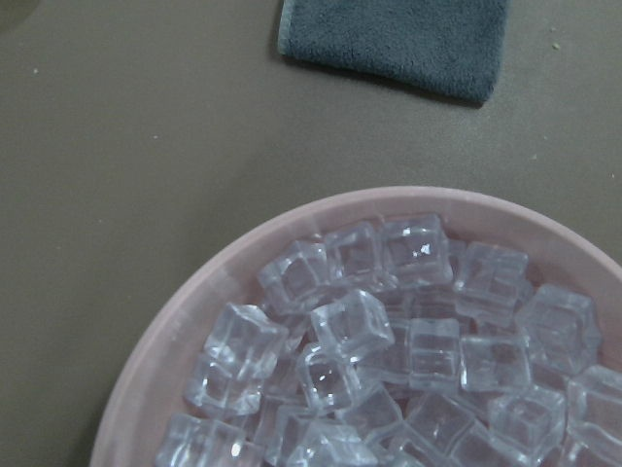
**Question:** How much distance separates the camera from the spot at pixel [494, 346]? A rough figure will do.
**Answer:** It's roughly 17 centimetres from the lens.

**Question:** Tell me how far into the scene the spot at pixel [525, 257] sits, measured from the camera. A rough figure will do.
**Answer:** About 17 centimetres from the camera.

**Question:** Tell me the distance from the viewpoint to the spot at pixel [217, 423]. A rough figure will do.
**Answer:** It's 18 centimetres away.

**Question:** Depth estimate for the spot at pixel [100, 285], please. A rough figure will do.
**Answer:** 24 centimetres, roughly.

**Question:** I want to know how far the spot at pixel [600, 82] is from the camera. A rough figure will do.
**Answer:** It's about 26 centimetres away.

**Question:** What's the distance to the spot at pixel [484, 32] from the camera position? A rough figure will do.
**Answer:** Close to 25 centimetres.

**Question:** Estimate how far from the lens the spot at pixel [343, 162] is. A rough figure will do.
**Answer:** Roughly 25 centimetres.

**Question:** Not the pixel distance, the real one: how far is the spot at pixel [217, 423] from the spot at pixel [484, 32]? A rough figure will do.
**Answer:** About 24 centimetres, straight-line.

